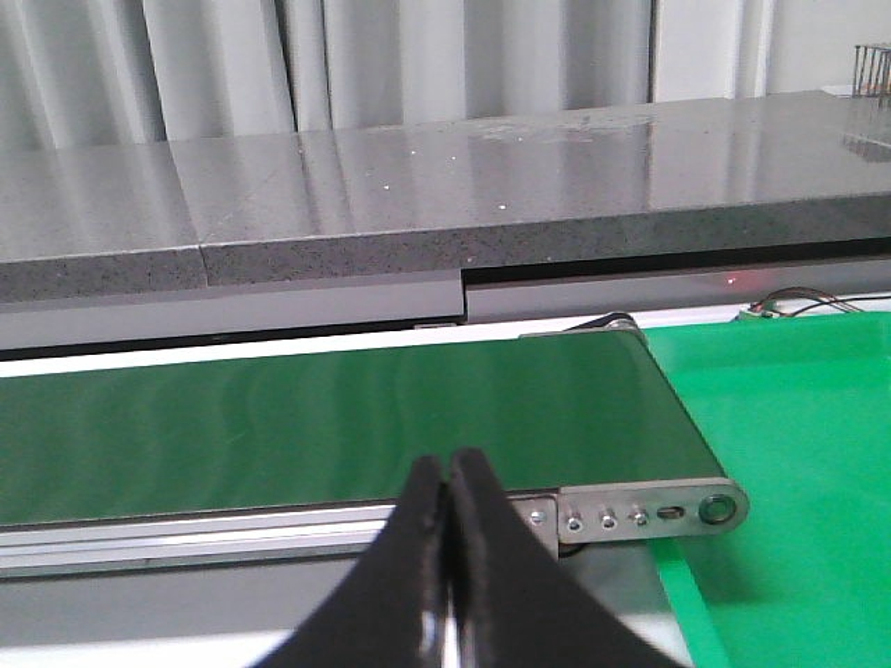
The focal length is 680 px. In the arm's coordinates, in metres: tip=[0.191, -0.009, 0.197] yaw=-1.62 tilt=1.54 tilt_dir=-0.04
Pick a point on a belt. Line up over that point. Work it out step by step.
Belt: pixel (348, 411)
Where the gripper would land: below the picture
Error right in the picture ~ -0.062 m
Error up in the picture ~ 0.228 m
Picture right, in the arm's axes = (cos(yaw), sin(yaw)) = (cos(-1.62), sin(-1.62)) = (-0.049, -0.999)
Picture up, in the arm's axes = (-sin(yaw), cos(yaw)) = (0.999, -0.049)
Move = error right * picture right + error up * picture up = -0.062 * (-0.049, -0.999) + 0.228 * (0.999, -0.049) = (0.231, 0.051) m
New position = tip + move = (0.191, -0.009) + (0.231, 0.051) = (0.422, 0.042) m
Distance to move = sqrt(0.231**2 + 0.051**2) = 0.237 m
Lined up already (within 0.02 m)? 0.237 >= 0.02, so no
